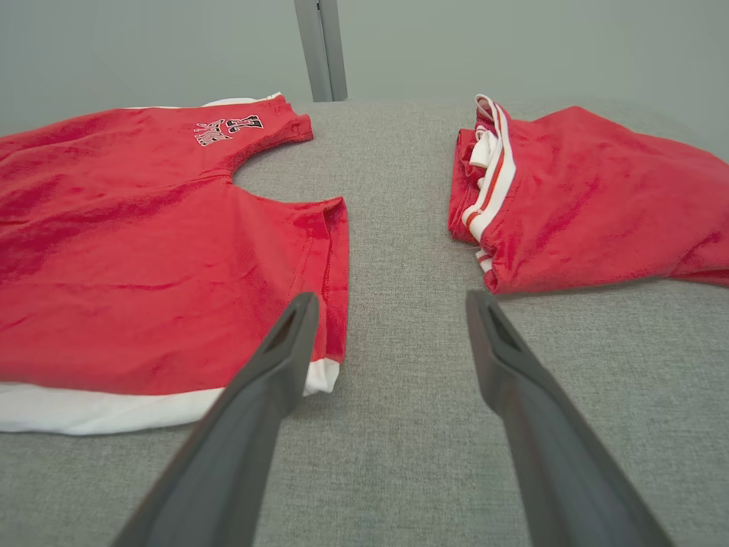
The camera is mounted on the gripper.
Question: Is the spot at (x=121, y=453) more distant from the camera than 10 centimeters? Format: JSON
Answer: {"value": true}

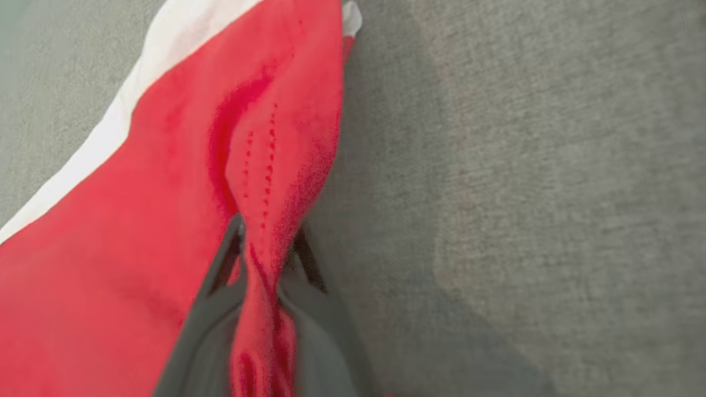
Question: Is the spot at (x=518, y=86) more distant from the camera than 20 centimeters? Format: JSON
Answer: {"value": false}

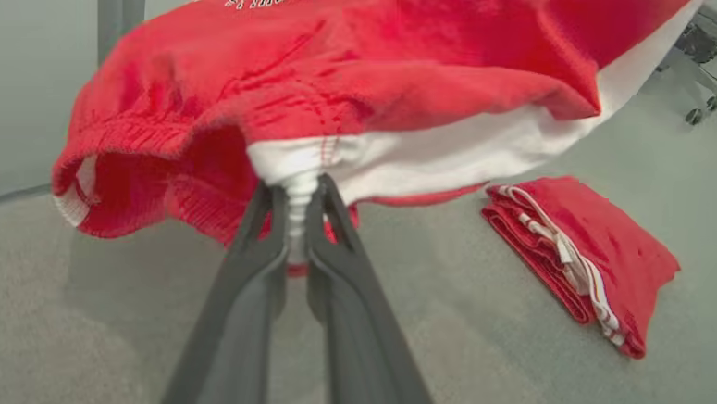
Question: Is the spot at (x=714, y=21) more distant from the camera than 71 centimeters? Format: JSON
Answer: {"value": true}

